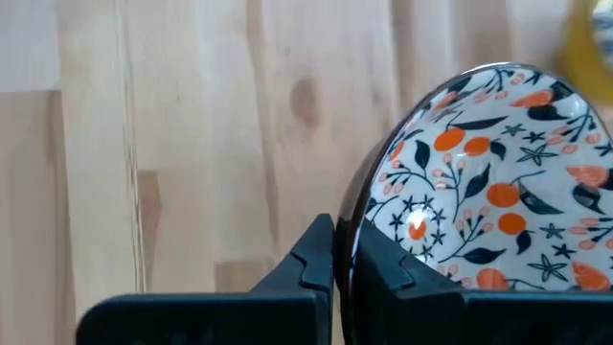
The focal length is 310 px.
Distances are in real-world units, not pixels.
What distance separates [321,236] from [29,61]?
0.747 ft

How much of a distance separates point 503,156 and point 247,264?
15.8cm

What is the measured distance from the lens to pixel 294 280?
0.201 ft

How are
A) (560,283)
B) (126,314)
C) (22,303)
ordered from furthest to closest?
(22,303) > (560,283) > (126,314)

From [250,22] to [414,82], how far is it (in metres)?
0.119

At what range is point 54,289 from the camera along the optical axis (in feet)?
0.624

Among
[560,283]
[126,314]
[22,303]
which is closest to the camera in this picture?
[126,314]

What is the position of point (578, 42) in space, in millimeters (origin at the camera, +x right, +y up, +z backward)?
(186, 90, -214)

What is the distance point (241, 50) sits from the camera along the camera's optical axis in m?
0.204

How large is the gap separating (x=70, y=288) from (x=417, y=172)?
8.55 inches

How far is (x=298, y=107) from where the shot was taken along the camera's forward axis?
8.14 inches

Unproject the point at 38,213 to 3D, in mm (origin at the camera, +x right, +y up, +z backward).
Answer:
(-171, -26, -191)

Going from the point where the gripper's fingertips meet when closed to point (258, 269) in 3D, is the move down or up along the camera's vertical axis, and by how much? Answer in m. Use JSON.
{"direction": "down", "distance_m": 0.045}

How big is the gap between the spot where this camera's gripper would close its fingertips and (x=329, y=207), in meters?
0.098

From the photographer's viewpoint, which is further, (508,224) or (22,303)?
(22,303)

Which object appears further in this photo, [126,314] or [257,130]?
[257,130]

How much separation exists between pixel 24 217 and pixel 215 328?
0.229m

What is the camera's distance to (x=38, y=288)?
189 mm

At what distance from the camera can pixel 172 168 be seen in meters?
0.199

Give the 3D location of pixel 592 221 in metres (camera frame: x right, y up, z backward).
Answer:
(0.122, -0.022, -0.133)

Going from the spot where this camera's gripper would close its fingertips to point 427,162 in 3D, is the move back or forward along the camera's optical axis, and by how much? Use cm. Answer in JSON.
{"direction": "forward", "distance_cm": 2.4}

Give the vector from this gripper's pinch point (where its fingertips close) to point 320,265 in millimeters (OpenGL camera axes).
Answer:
(-9, -2, 42)

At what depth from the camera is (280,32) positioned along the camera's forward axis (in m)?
0.207

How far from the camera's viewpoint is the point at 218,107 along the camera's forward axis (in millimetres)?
202

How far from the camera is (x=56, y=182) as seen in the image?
0.192 meters

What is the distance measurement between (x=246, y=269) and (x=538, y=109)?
7.08 inches

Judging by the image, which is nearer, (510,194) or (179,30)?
(510,194)
